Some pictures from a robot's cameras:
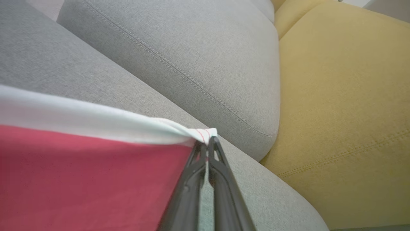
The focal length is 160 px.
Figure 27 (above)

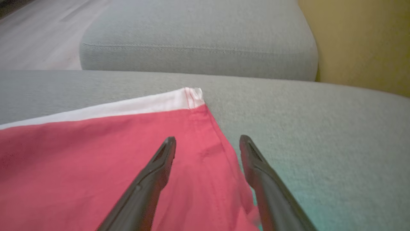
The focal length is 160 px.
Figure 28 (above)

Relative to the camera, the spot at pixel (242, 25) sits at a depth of 315 mm.
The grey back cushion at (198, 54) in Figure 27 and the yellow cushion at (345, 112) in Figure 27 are 335 mm apart.
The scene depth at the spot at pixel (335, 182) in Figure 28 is 114 mm.
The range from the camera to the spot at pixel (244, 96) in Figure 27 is 361 mm.
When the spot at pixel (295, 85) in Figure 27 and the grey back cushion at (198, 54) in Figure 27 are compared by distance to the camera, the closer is the grey back cushion at (198, 54) in Figure 27.
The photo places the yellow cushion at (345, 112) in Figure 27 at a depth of 323 mm.
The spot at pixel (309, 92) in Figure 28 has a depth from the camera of 178 mm.
